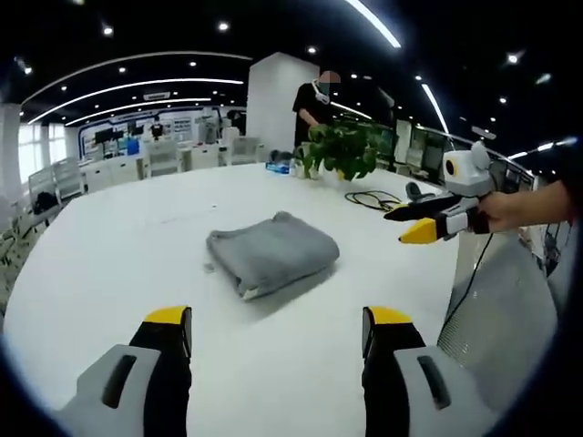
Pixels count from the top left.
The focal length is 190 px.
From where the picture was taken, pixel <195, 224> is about 43.4 centimetres away.
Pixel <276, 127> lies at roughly 307.4 centimetres from the camera.
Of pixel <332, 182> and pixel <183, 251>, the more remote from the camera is pixel <332, 182>.
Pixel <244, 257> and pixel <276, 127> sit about 326.7 centimetres from each other.
